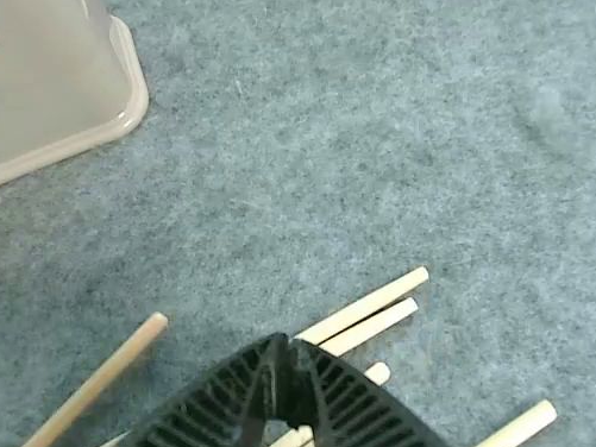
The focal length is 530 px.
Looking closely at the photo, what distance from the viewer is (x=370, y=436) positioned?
0.293 ft

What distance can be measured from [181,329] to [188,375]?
0.02 metres

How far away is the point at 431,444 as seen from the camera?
8.5 cm

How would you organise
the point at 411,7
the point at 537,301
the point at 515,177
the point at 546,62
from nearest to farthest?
the point at 537,301 < the point at 515,177 < the point at 546,62 < the point at 411,7

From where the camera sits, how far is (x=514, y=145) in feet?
0.63

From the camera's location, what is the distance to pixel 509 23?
0.22 m

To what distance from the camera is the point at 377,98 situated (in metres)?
0.21

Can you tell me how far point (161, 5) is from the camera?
25.5 centimetres

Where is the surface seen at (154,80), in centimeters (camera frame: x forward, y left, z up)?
(23.4, 6.1, 6.1)

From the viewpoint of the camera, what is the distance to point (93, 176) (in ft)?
0.71

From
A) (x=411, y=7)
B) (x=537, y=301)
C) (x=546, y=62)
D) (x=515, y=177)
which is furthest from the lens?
(x=411, y=7)

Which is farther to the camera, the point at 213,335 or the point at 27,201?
the point at 27,201

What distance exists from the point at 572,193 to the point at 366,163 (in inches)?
2.80

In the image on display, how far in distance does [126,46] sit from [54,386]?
142 millimetres

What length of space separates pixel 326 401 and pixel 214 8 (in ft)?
0.66

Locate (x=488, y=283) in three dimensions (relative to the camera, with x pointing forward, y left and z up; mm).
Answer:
(169, -61, -19)

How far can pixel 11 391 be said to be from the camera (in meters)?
0.18

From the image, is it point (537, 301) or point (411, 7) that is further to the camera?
point (411, 7)

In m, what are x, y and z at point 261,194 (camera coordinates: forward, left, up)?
(0.199, 0.014, 0.011)

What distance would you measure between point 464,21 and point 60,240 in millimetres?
181

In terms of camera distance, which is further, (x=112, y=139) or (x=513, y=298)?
(x=112, y=139)

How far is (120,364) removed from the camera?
174 mm

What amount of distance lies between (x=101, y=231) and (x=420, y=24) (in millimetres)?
152
